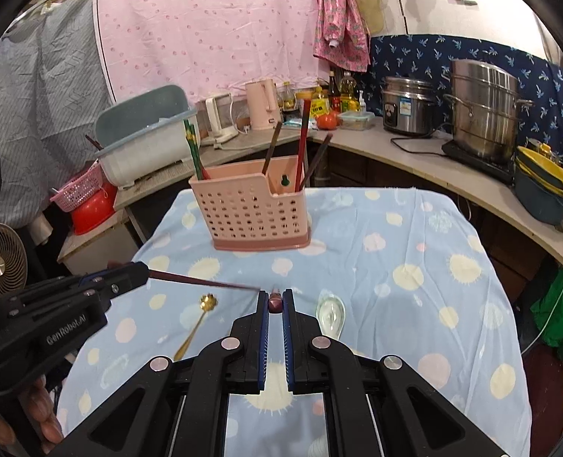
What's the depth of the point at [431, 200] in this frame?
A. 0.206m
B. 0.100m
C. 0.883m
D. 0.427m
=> D. 0.427m
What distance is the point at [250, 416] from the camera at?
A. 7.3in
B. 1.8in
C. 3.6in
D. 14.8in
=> A. 7.3in
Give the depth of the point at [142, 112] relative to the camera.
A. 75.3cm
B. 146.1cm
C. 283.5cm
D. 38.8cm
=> A. 75.3cm
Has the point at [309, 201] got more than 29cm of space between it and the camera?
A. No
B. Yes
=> B. Yes
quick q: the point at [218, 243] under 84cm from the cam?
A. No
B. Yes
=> B. Yes
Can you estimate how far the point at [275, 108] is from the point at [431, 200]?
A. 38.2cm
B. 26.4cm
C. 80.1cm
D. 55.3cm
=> C. 80.1cm
